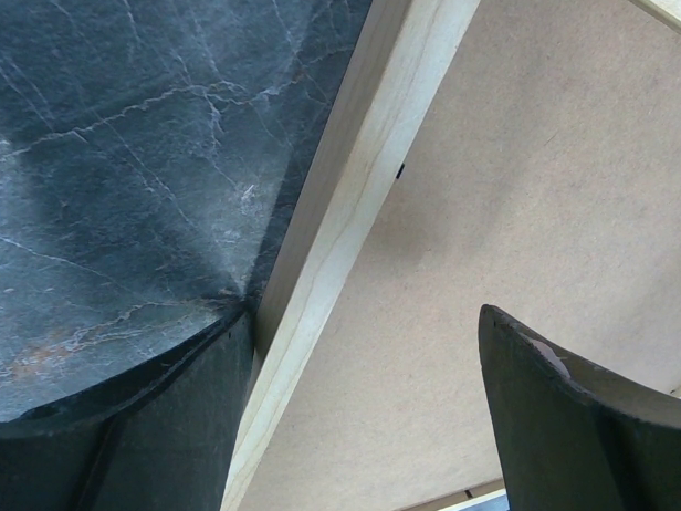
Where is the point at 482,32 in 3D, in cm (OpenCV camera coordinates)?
(3.3, -5.2, 11.0)

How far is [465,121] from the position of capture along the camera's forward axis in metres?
0.125

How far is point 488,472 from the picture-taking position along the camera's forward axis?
34.5cm

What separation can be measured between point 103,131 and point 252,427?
0.111 m

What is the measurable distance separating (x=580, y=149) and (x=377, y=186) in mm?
76

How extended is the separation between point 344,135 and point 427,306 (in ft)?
0.272

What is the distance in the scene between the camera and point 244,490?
0.199m

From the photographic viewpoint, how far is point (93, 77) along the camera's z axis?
0.093m

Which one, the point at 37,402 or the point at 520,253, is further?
the point at 520,253

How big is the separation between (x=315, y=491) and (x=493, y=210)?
174mm

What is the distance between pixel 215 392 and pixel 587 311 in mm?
195

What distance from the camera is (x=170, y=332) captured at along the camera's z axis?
14.4cm

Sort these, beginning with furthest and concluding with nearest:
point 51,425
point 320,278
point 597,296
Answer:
point 597,296
point 320,278
point 51,425

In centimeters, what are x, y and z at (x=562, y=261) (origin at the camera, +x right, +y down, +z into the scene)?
(9.1, 0.3, 19.1)

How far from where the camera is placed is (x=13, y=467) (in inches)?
2.02

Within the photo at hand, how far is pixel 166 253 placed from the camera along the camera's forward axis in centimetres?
12.6

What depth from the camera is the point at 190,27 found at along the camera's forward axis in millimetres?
93

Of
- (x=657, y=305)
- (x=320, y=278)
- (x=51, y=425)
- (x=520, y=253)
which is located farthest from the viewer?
(x=657, y=305)

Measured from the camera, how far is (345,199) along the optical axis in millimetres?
121

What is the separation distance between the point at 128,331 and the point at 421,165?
0.308 ft

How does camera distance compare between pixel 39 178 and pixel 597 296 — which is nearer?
pixel 39 178

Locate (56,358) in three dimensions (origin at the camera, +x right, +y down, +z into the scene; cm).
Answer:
(-7.8, 2.8, 13.5)

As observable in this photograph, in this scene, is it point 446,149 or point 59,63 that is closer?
point 59,63
